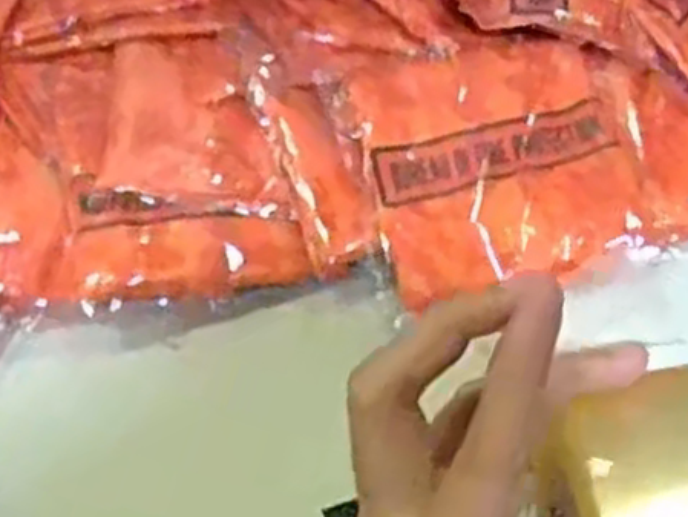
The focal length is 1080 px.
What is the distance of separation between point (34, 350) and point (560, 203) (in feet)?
0.817

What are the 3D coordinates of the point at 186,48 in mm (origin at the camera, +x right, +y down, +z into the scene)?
(-72, -99, 542)

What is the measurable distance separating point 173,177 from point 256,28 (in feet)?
0.277

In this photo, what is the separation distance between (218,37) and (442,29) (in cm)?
10.6

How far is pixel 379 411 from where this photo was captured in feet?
0.890

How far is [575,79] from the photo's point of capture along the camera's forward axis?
522 millimetres

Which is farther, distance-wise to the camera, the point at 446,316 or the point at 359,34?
the point at 359,34

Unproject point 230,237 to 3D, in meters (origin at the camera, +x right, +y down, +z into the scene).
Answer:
(-0.050, -0.009, 0.507)

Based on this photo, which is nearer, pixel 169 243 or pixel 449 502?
pixel 449 502

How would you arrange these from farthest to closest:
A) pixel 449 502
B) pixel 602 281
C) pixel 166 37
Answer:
pixel 166 37 > pixel 602 281 > pixel 449 502

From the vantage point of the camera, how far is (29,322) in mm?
522

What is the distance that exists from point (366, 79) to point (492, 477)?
28.9cm

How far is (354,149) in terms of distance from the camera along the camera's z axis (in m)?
0.501

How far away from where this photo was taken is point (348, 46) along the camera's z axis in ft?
1.706

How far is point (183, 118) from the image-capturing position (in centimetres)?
52.5

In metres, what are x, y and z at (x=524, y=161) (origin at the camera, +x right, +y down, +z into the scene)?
(0.085, -0.045, 0.506)

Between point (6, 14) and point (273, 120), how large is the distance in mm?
139

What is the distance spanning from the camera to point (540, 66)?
1.714 ft

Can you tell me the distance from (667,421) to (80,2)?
37.8 centimetres

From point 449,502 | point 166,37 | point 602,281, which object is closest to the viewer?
point 449,502

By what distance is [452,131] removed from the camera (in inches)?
19.72

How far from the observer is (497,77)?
20.39 inches

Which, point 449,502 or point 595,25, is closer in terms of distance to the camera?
point 449,502
